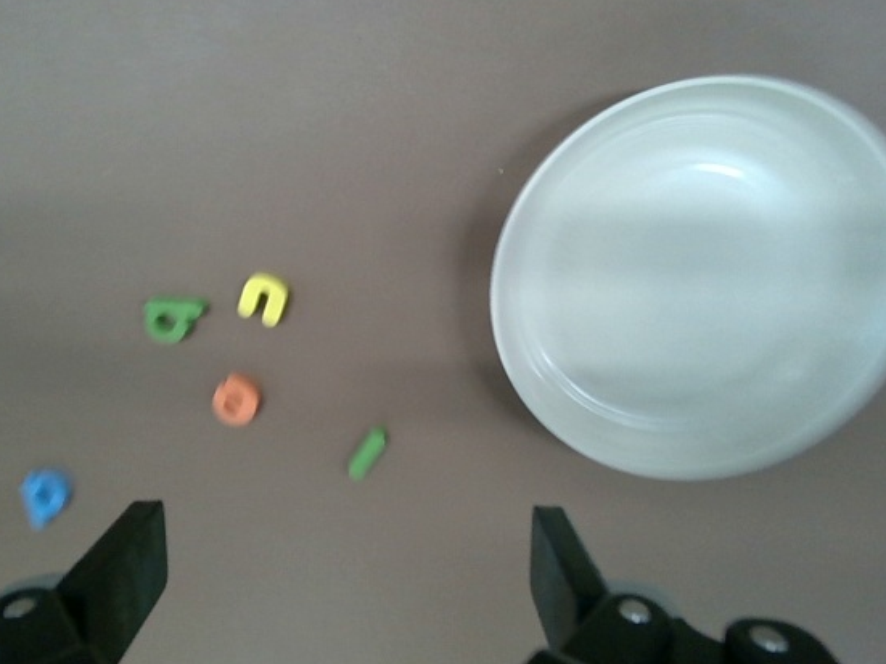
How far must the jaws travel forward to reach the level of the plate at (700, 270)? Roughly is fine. Approx. 16 cm.
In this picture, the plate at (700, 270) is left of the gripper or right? The plate at (700, 270)? right.
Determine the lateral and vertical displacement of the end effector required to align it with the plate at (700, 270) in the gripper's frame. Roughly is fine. It's 17 cm right and 5 cm up.
